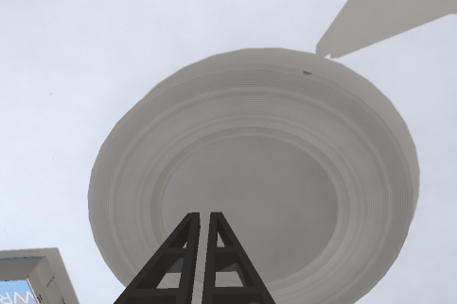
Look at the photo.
### where's the spot at pixel <67, 264> from the tool tip, lateral vertical and depth
Should be 11.8cm left, 11.4cm down and 10.5cm forward.

### Q: lateral offset of the plate @ <267, 178> from the end effector's fingertips.
Maybe 3.3cm right.

### Lateral shift needed to align the end effector with the spot at pixel <450, 174>?
Approximately 15.7cm right.

### Robot: what's my move to the spot at pixel <6, 295> in my own frame, on all axes?
The spot at pixel <6, 295> is 15.3cm left, 12.0cm down and 8.1cm forward.

### How much approach distance remains between the fingertips and the plate @ <267, 178>?
9.7cm from the fingertips.

